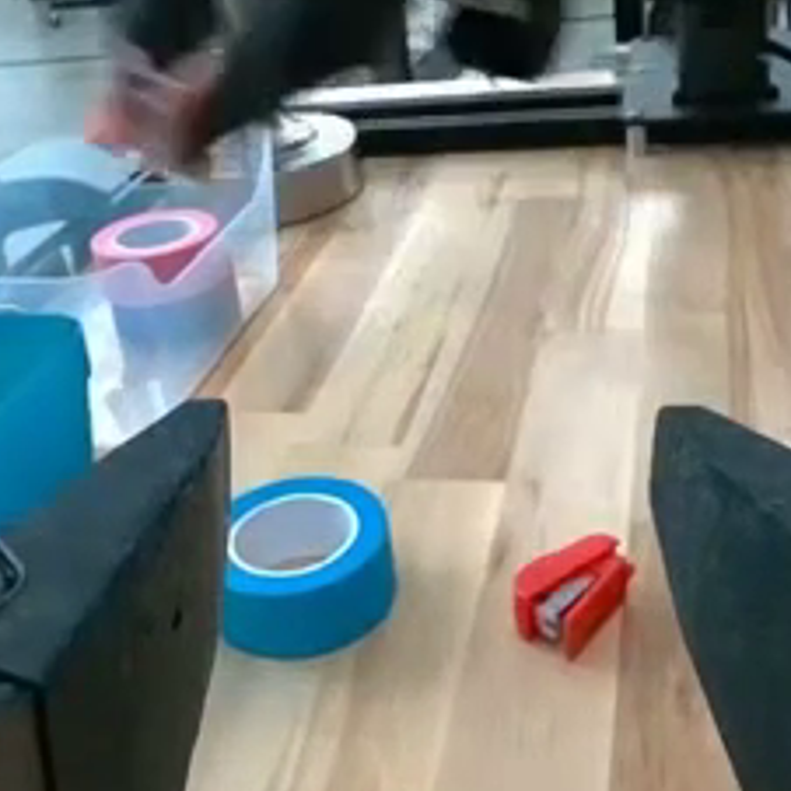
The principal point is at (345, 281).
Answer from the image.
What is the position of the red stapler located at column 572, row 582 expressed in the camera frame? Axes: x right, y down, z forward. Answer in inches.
(2.8, 3.7, 13.8)
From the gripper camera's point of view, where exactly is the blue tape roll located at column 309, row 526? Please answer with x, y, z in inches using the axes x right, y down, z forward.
(-0.5, 3.2, 14.9)
